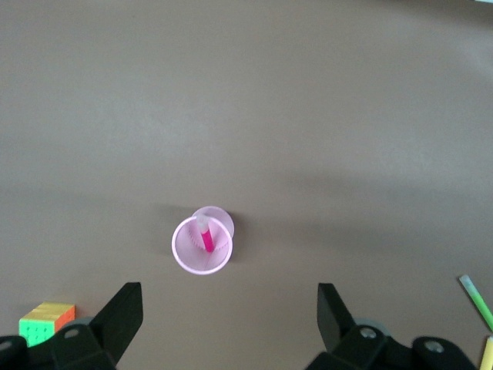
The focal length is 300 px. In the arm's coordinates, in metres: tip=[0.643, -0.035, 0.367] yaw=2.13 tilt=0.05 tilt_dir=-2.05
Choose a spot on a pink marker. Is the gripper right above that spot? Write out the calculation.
Pink marker: at (202, 220)
Spot straight below the gripper: (249, 214)
Error right in the image ≈ -0.063 m
Error up in the image ≈ 0.007 m, after correcting for the viewing angle (in raw pixels, the point is below the landing spot)
Image right, in the arm's axes = (cos(yaw), sin(yaw)) = (cos(2.13), sin(2.13)) = (-0.531, 0.848)
Image up, in the arm's axes = (-sin(yaw), cos(yaw)) = (-0.848, -0.531)
Move = error right × image right + error up × image up = -0.063 × (-0.531, 0.848) + 0.007 × (-0.848, -0.531) = (0.028, -0.057) m
Target = tip + move = (0.643, -0.035) + (0.028, -0.057) = (0.671, -0.092) m
Distance to move = √(0.028² + (-0.057)²) = 0.064 m
Lined up (within 0.02 m)? 0.064 ≥ 0.02, so no
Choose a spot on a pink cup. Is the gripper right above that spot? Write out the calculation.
Pink cup: at (190, 254)
Spot straight below the gripper: (249, 214)
Error right in the image ≈ -0.095 m
Error up in the image ≈ -0.058 m
Image right, in the arm's axes = (cos(yaw), sin(yaw)) = (cos(2.13), sin(2.13)) = (-0.531, 0.848)
Image up, in the arm's axes = (-sin(yaw), cos(yaw)) = (-0.848, -0.531)
Move = error right × image right + error up × image up = -0.095 × (-0.531, 0.848) + (-0.058) × (-0.848, -0.531) = (0.100, -0.050) m
Target = tip + move = (0.643, -0.035) + (0.100, -0.050) = (0.743, -0.085) m
Distance to move = √(0.100² + (-0.050)²) = 0.112 m
Lined up (within 0.02 m)? 0.112 ≥ 0.02, so no
